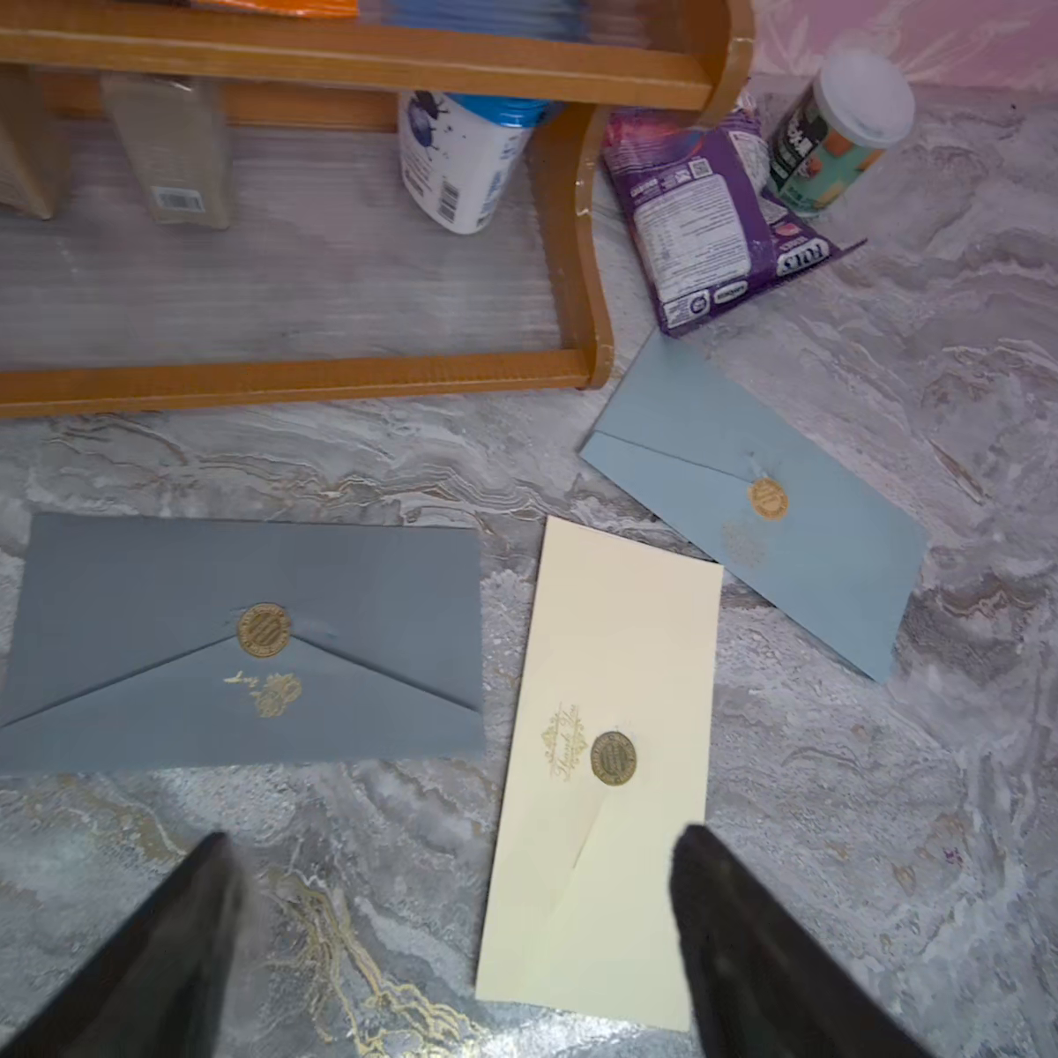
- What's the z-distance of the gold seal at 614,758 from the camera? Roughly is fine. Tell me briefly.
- 12 in, roughly.
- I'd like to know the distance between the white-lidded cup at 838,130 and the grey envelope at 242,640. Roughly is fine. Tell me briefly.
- Estimated: 18 in.
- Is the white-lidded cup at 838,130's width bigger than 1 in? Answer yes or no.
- yes
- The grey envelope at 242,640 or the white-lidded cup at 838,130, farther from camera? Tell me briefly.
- The white-lidded cup lies farther out.
